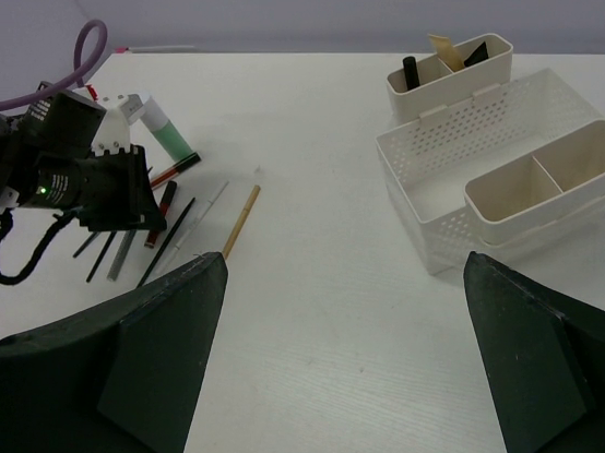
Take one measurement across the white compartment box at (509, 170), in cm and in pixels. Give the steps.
Actual span: about 21.9 cm
Opposite edges: (442, 39), (547, 242)
Apparent span = sqrt((547 - 442)^2 + (242 - 39)^2) = 229 px
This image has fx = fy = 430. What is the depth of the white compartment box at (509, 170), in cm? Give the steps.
Distance from the camera = focal length * actual span / apparent span = 430 * 21.9 / 229 = 41.1 cm
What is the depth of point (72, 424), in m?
0.07
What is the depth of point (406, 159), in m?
0.48
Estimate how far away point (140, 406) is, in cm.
8.9
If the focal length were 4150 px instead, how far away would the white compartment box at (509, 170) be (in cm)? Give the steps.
Distance from the camera = focal length * actual span / apparent span = 4150 * 21.9 / 229 = 396.9 cm
